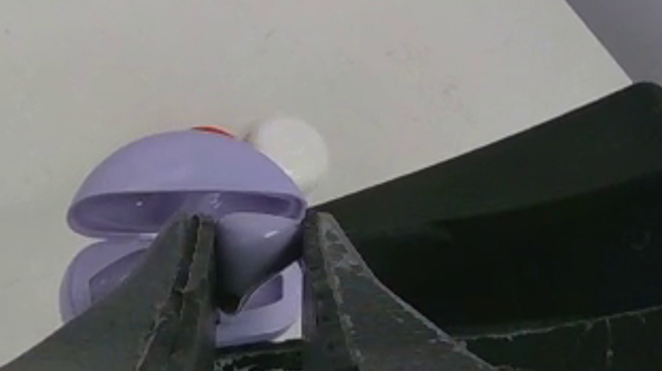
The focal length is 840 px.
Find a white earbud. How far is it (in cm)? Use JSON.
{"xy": [281, 138], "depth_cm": 47.2}
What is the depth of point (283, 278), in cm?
16.4
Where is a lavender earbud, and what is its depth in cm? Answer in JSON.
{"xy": [264, 249], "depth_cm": 14.9}
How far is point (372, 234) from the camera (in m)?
0.182
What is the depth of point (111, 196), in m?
0.158
